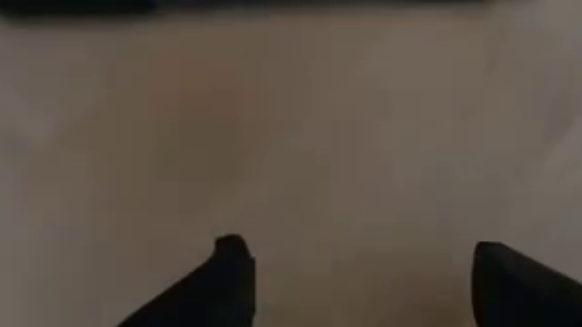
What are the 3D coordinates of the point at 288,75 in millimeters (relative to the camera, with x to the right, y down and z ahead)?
(-1, -20, 141)

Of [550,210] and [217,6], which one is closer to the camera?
[550,210]

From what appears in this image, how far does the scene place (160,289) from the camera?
0.444 feet

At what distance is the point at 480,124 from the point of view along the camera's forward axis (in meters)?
0.131

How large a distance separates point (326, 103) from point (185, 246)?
1.75 inches

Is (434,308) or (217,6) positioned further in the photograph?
(217,6)

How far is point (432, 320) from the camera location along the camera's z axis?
0.406 feet

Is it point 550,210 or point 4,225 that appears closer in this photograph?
point 550,210

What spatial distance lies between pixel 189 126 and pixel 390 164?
0.047m

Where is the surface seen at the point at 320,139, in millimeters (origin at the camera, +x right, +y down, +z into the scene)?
(7, -5, 136)

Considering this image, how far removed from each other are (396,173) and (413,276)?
22mm

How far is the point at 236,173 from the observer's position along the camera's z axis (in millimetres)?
138

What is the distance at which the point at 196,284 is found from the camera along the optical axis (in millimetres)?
87

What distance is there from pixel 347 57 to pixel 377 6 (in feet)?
0.046

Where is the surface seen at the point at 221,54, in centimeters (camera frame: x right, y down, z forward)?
(-1.6, -2.6, 14.5)

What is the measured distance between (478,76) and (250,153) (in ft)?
0.173

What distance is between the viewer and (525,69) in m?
0.132

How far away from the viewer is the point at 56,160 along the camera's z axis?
146mm

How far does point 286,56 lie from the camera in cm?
14.2

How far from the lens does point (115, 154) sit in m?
0.144

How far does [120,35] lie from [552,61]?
10.0 centimetres
